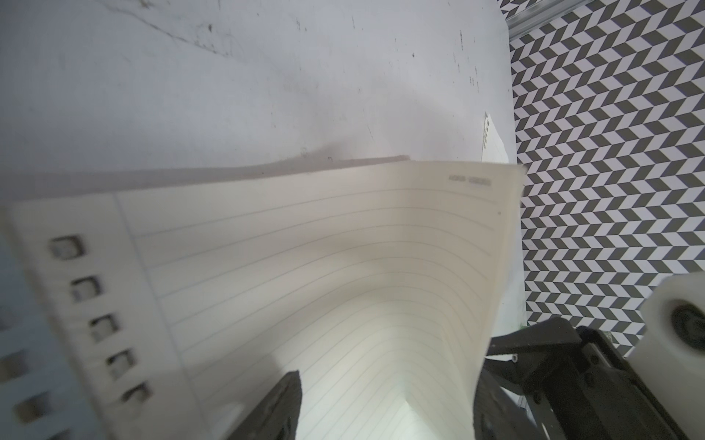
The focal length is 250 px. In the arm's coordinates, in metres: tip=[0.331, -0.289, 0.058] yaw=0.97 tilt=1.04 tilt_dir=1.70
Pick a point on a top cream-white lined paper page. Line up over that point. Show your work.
Top cream-white lined paper page: pixel (336, 274)
Where the gripper would land: (316, 354)
Error right in the picture ~ 0.009 m
Error up in the picture ~ 0.034 m
Picture right, in the arm's axes = (cos(yaw), sin(yaw)) = (cos(0.97), sin(0.97)) = (0.565, 0.825)
Picture up, in the arm's axes = (-sin(yaw), cos(yaw)) = (-0.825, 0.565)
Move = error right * picture right + error up * picture up = 0.009 * (0.565, 0.825) + 0.034 * (-0.825, 0.565) = (-0.023, 0.027) m
New position = tip + move = (0.331, -0.289) + (-0.023, 0.027) = (0.308, -0.262) m
Distance to move = sqrt((-0.023)**2 + 0.027**2) = 0.035 m
Already lined up (within 0.02 m)? 0.035 >= 0.02, so no
